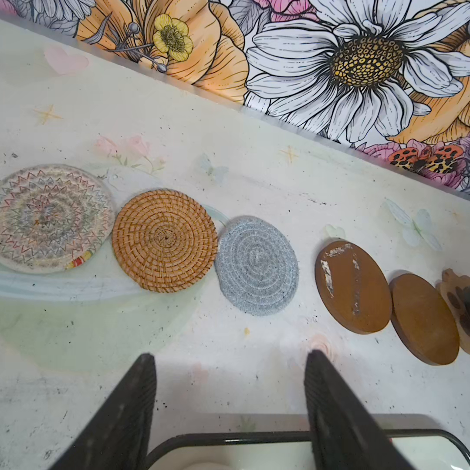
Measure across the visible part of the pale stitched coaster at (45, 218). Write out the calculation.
True size ≈ 10.2 cm
Opposite edges: (47, 165), (47, 272)
Apparent size = 272 - 165 = 107 px
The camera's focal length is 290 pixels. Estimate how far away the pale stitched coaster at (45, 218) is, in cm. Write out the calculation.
Depth = focal length × true size / apparent size = 290 × 10.2 / 107 = 27.6 cm
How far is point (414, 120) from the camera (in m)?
0.527
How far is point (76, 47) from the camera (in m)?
0.415
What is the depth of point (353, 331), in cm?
34.4
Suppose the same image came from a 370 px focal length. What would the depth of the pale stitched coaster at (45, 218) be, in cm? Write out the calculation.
Depth = focal length × true size / apparent size = 370 × 10.2 / 107 = 35.3 cm
